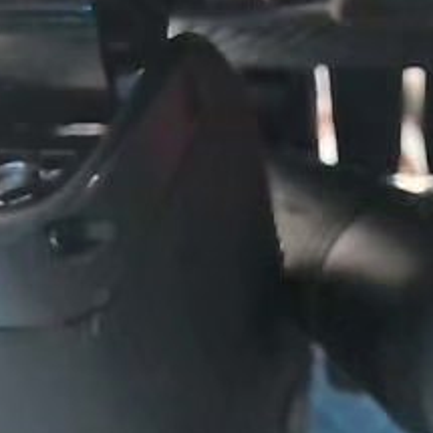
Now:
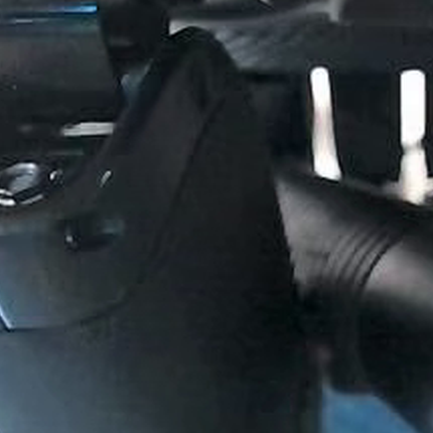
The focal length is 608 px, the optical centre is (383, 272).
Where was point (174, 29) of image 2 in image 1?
on the gripper
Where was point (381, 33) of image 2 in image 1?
on the gripper
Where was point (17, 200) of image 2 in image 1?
on the gripper
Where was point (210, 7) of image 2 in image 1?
on the gripper
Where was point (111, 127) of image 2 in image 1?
on the gripper
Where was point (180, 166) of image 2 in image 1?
on the gripper
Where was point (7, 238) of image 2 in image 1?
on the gripper
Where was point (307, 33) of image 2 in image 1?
on the gripper
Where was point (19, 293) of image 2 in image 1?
on the gripper
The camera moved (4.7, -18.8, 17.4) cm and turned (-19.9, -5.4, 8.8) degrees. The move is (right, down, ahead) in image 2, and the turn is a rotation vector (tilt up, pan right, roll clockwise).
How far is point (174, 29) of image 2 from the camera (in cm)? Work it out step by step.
In image 1: it moves with the camera, so can't triangulate
Estimated depth: about 6.9 cm
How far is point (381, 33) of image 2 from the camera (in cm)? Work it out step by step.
In image 1: it moves with the camera, so can't triangulate
Estimated depth: about 7.7 cm
